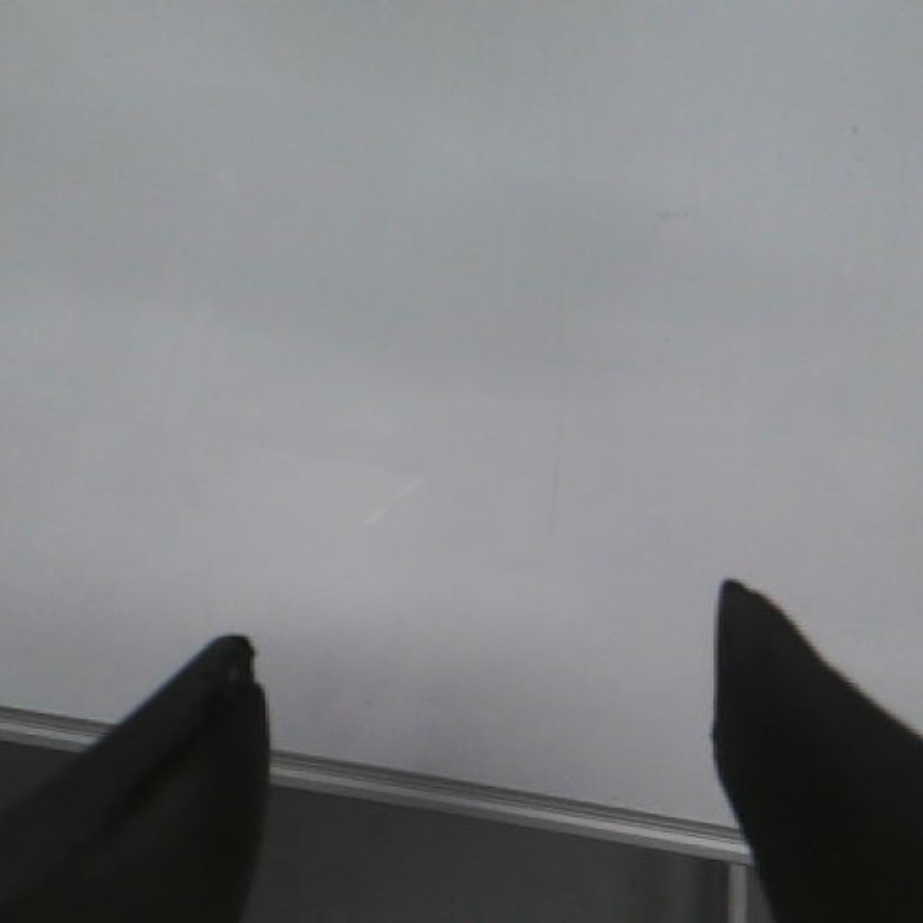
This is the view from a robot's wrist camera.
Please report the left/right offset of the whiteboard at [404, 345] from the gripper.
left: 2.8 centimetres
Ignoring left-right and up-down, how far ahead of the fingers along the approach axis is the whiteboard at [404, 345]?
19.6 centimetres
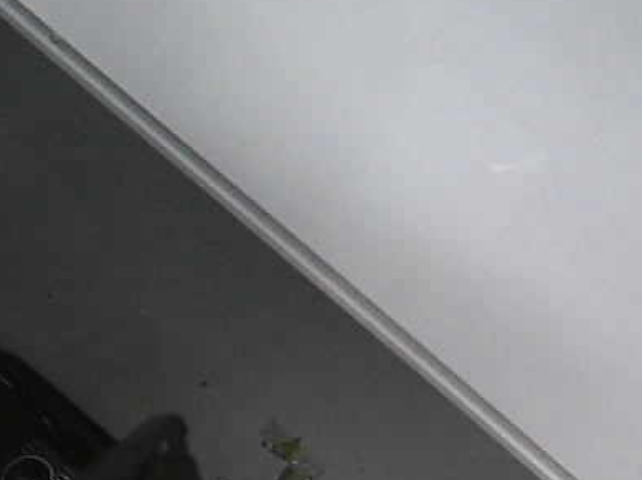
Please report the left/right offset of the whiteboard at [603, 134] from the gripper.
right: 6.3 centimetres
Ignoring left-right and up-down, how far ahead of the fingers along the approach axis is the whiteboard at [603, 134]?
23.1 centimetres
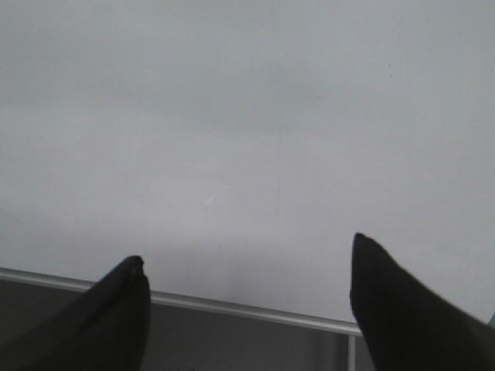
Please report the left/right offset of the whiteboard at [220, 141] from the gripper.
left: 2.5 centimetres
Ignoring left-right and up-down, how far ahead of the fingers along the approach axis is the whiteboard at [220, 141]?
21.2 centimetres
